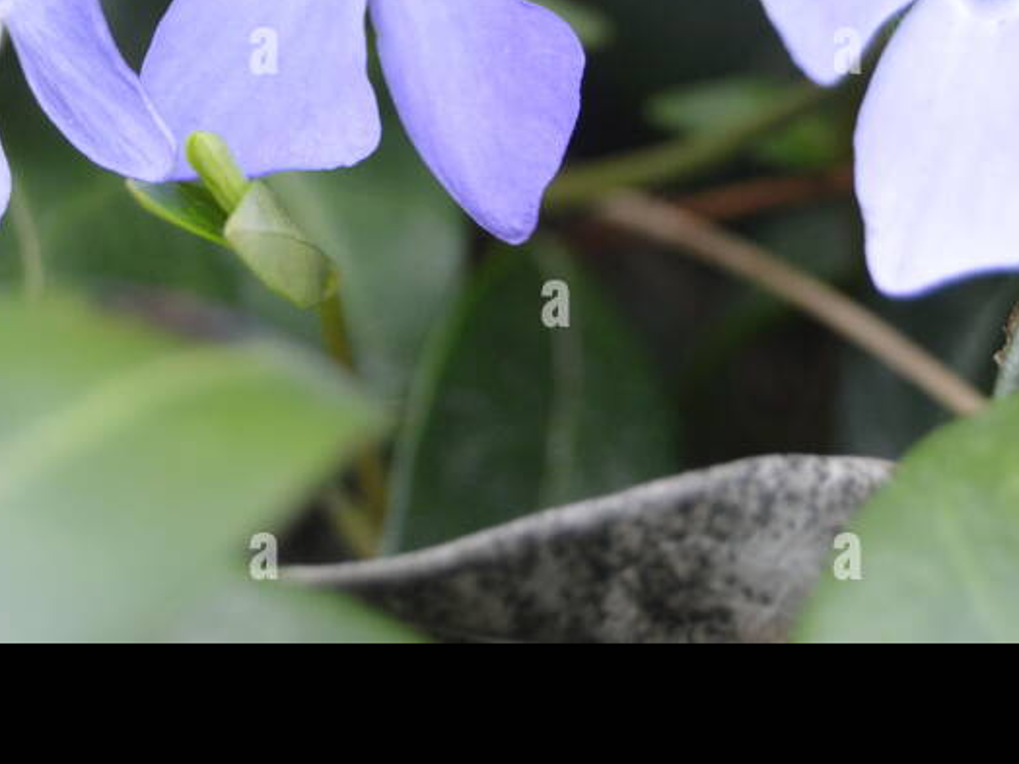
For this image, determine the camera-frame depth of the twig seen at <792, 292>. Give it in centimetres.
17.2cm
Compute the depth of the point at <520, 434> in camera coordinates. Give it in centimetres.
17.2cm
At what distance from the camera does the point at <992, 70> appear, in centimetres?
13.7cm
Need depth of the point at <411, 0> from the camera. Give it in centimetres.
14.7cm
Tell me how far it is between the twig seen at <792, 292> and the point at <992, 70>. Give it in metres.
0.038m
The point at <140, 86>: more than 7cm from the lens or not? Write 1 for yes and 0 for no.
1
